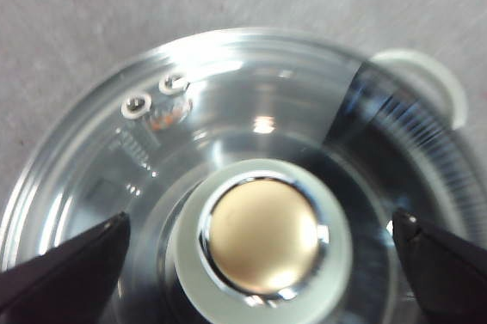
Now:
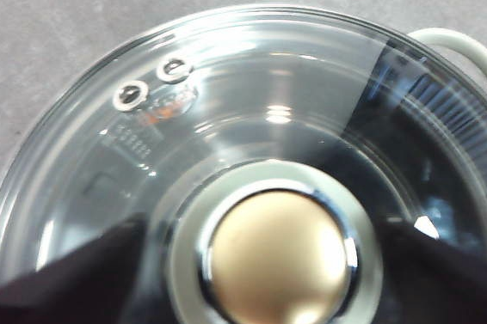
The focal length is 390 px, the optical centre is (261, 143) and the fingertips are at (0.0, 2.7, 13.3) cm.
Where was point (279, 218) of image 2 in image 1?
[264, 200]
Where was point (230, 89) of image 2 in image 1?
[221, 102]
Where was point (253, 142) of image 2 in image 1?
[242, 149]
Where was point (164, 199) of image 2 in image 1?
[163, 198]
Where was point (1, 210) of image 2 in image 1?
[22, 204]
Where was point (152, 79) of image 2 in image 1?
[154, 92]
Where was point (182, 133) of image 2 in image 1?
[180, 140]
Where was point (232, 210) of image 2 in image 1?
[226, 193]
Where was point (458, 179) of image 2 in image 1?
[423, 186]
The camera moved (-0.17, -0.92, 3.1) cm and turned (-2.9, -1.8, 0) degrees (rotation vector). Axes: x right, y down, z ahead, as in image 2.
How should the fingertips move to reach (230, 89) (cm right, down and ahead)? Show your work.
In image 1: (221, 102)
Lens distortion: small
Corrected for the turn = (221, 102) rotated by (2.9, 1.8, 0) degrees = (233, 82)
Shift in y = 82 - 89 = -7 px, too small to triangulate
Depth ≈ 19.6 cm
Right of the camera = (x - centre x) · depth / focal length = (230 - 261) · 19.6 / 390 = -1.6 cm
Down from the camera = (y - centre y) · depth / focal length = (89 - 143) · 19.6 / 390 = -2.7 cm
From the fingertips = (right, down, depth) - fingertips = (-1.6, -2.7, 19.6) - (0.0, 2.7, 13.3) = (-1.6, -5.4, 6.3) cm
Would the fingertips close on that exact spot? no
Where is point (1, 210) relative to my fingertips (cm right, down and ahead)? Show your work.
In image 1: (22, 204)
Lens distortion: small
Corrected for the turn = (22, 204) rotated by (2.9, 1.8, 0) degrees = (40, 183)
Shift in x = 40 - 1 = 39 px
Pixels from centre = 40 - 261 = -221 px
Depth = (focal length · move right - pixels from centre · move ahead) / shift = (390 · (-0.17) - (-221) · 3.1) / 39 = (-66.3 - (-685.1)) / 39 = 618.8 / 39 = 15.9 cm
Right of the camera = (x - centre x) · depth / focal length = (1 - 261) · 15.9 / 390 = -10.6 cm
Down from the camera = (y - centre y) · depth / focal length = (210 - 143) · 15.9 / 390 = 2.7 cm
From the fingertips = (right, down, depth) - fingertips = (-10.6, 2.7, 15.9) - (0.0, 2.7, 13.3) = (-10.6, 0.0, 2.6) cm
Would the fingertips close on that exact spot? no
